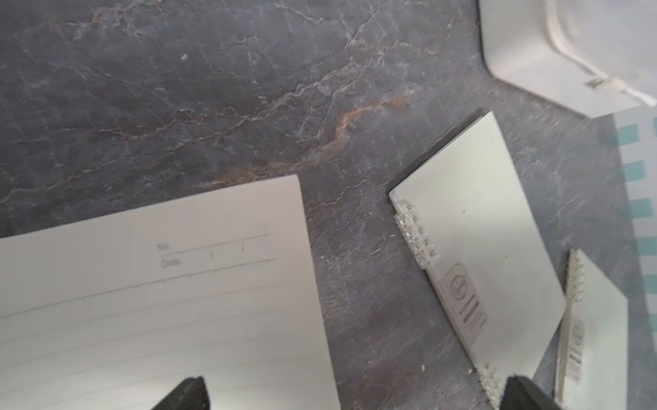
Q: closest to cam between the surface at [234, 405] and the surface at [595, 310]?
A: The surface at [234, 405].
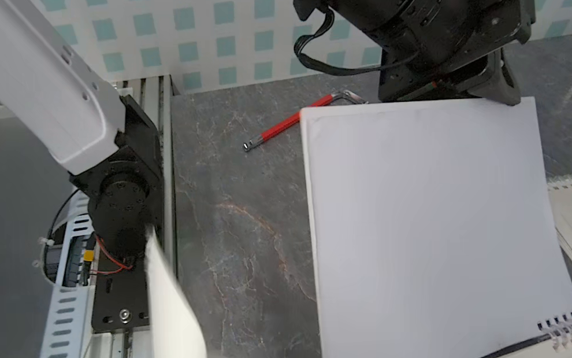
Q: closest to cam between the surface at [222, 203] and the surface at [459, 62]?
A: The surface at [459, 62].
